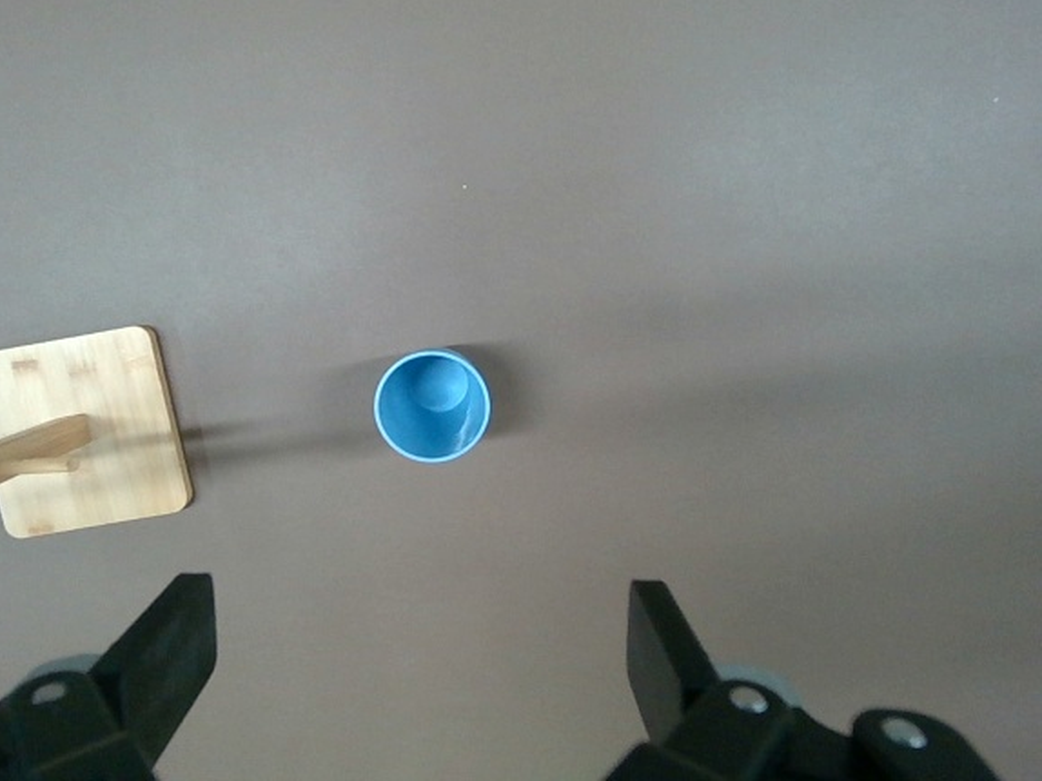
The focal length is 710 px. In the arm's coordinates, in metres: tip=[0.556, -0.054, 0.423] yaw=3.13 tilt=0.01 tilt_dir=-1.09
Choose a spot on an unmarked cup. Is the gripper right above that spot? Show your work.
Unmarked cup: pixel (431, 407)
Going straight down, the gripper lands at: (458, 390)
Gap right in the image ≈ -0.023 m
Gap up in the image ≈ -0.014 m
Image right, in the arm's axes = (cos(yaw), sin(yaw)) = (cos(3.13), sin(3.13)) = (-1.000, 0.012)
Image up, in the arm's axes = (-sin(yaw), cos(yaw)) = (-0.012, -1.000)
Move = gap right * image right + gap up * image up = -0.023 * (-1.000, 0.012) + (-0.014) * (-0.012, -1.000) = (0.023, 0.014) m
Goal = tip + move = (0.556, -0.054) + (0.023, 0.014) = (0.579, -0.040) m
Length of the move = sqrt(0.023^2 + 0.014^2) = 0.027 m
Lined up (within 0.02 m)? 0.027 >= 0.02, so no
